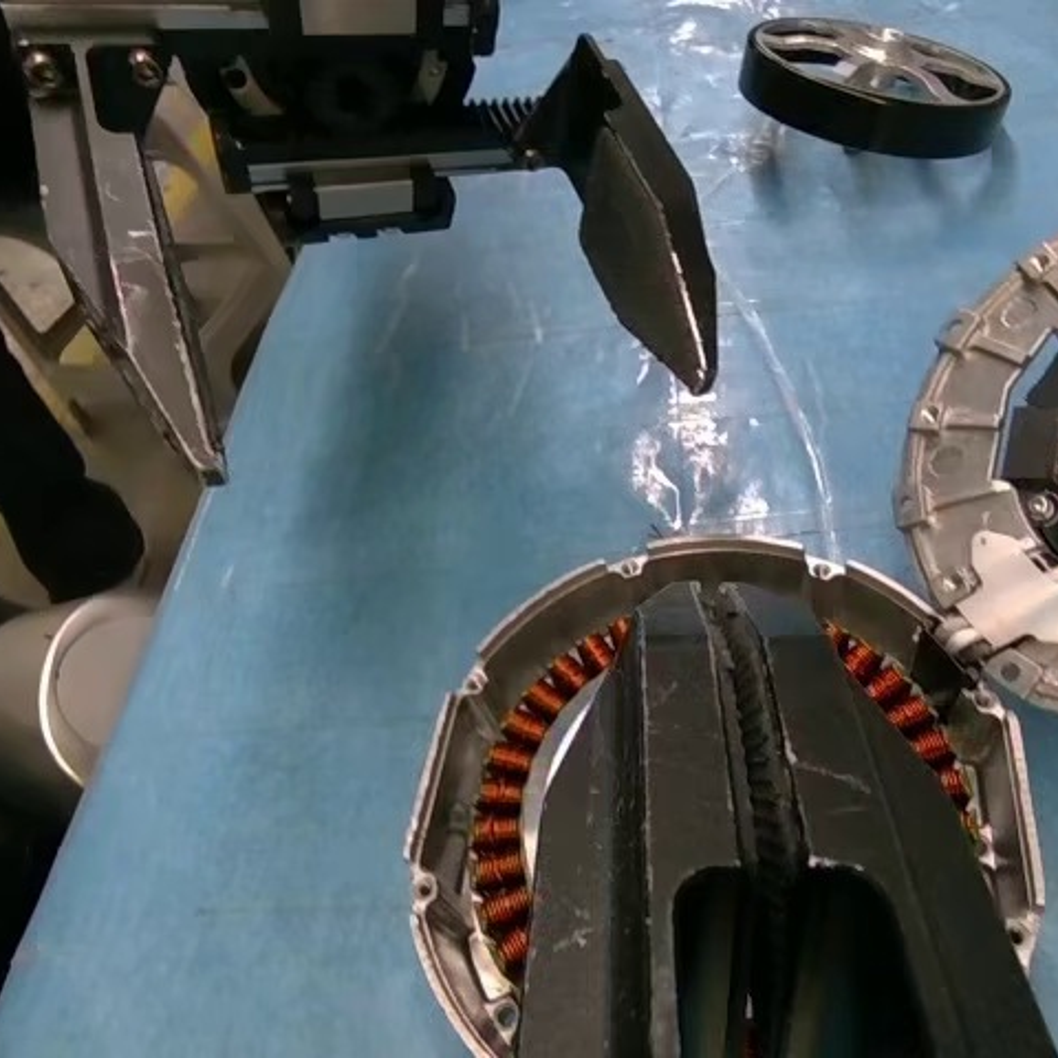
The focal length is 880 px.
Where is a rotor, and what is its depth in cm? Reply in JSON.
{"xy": [876, 84], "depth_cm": 25.9}
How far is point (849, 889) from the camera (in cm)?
5.9
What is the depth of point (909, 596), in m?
0.144
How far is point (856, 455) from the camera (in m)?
0.205
